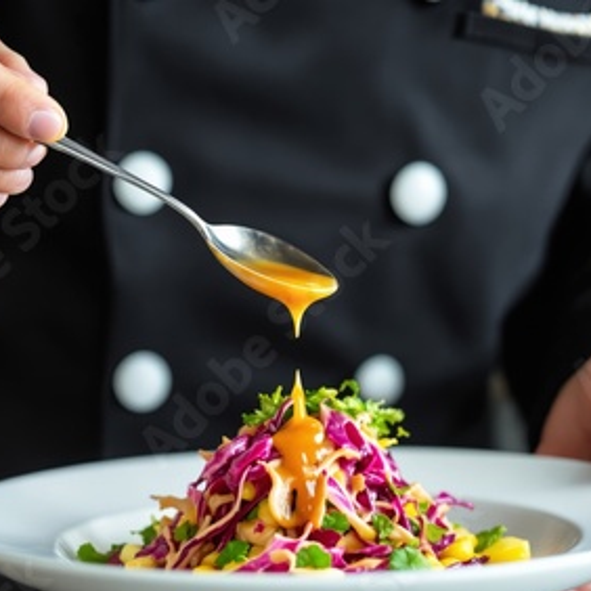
Measured from the camera, the farther of the spot at pixel [112, 124] and the salad is the spot at pixel [112, 124].
The direct distance between the green herb garnish at [340, 403] and the salad at [309, 501] works out to 51 millimetres.
Of the spot at pixel [527, 365] and the spot at pixel [156, 28], the camera is closer to the spot at pixel [156, 28].
